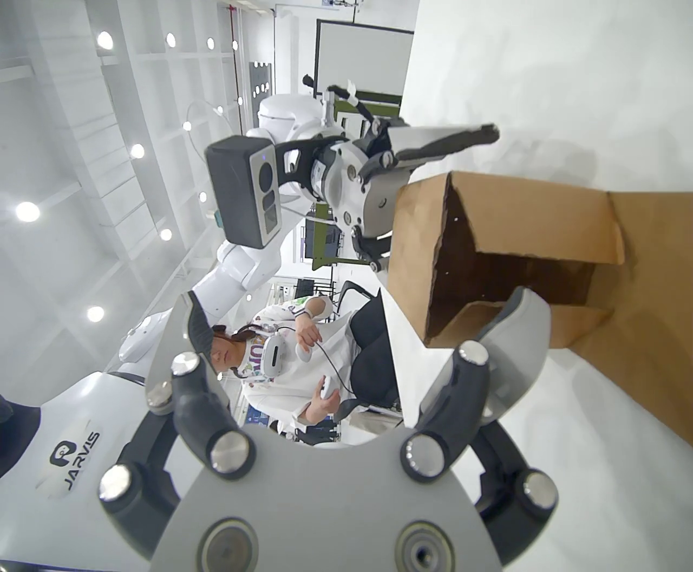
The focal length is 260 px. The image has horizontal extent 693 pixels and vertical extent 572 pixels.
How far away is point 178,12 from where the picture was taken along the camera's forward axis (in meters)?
3.96

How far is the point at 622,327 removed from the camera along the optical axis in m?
0.10

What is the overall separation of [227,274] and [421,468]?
558mm

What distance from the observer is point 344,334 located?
103.5 cm

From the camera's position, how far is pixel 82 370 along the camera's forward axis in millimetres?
3506

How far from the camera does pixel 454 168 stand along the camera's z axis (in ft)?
0.87

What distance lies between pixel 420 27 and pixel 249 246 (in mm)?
424

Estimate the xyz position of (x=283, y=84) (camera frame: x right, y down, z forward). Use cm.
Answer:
(-121.9, -367.8, 502.9)

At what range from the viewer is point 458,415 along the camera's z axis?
0.205 feet

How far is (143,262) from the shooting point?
4.49 metres

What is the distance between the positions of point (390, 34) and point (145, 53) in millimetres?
4964

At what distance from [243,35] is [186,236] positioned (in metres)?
4.28

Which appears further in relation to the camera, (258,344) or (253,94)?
(253,94)

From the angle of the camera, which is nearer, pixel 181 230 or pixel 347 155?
pixel 347 155

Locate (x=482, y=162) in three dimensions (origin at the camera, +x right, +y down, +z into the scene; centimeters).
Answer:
(11.9, -9.2, 21.9)

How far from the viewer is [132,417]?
0.35 metres

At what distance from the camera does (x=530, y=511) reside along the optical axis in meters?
0.06

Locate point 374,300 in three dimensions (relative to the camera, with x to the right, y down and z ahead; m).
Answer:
(0.111, 0.116, 0.971)

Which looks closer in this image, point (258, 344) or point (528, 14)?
point (528, 14)

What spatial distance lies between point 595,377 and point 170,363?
181 millimetres

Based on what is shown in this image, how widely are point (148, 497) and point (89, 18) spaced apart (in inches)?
228.96

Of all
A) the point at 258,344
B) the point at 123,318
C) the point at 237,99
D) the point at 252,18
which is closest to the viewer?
the point at 258,344

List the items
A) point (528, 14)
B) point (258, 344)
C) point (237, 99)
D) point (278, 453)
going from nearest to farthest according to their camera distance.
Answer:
point (278, 453), point (528, 14), point (258, 344), point (237, 99)
